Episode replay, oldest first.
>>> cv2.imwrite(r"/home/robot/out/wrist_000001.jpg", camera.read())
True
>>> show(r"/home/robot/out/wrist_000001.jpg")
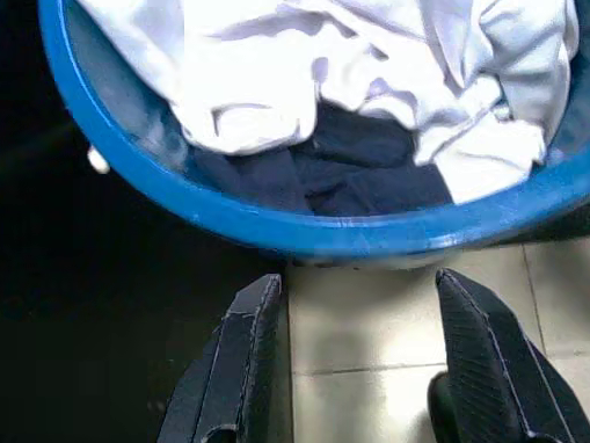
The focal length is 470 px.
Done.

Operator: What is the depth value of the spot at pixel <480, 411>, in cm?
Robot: about 8 cm
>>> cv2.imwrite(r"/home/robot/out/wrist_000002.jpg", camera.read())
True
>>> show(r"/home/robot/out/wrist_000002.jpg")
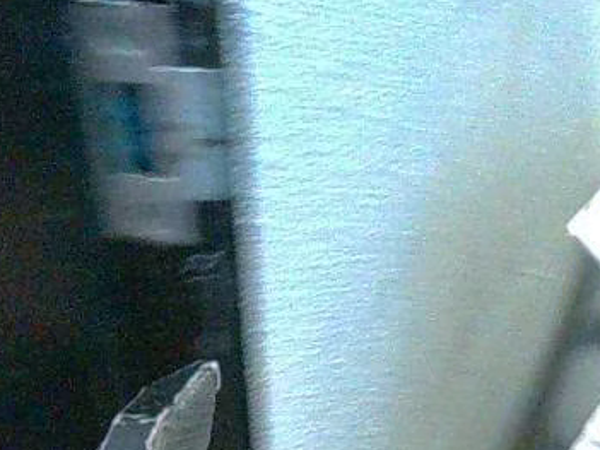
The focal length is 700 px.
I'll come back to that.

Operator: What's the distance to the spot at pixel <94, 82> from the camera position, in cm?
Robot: about 19 cm
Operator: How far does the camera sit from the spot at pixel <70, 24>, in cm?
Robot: about 19 cm
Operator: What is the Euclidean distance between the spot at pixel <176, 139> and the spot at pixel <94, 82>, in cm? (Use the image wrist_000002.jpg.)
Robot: about 3 cm
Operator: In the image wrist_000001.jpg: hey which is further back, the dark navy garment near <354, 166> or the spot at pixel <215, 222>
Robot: the dark navy garment near <354, 166>
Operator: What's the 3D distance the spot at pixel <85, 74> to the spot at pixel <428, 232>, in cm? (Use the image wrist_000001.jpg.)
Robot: about 17 cm
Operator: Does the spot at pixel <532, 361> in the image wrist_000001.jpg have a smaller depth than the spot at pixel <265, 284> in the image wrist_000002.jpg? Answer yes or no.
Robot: yes
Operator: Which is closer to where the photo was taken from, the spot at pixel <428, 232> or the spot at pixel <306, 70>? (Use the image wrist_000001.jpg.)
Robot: the spot at pixel <428, 232>
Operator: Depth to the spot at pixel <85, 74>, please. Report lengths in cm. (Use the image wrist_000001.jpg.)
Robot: about 22 cm
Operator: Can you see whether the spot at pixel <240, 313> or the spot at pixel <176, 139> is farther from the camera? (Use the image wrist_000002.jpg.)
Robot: the spot at pixel <240, 313>
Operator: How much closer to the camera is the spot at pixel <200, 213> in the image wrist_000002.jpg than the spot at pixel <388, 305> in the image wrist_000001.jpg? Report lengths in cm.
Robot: 47 cm
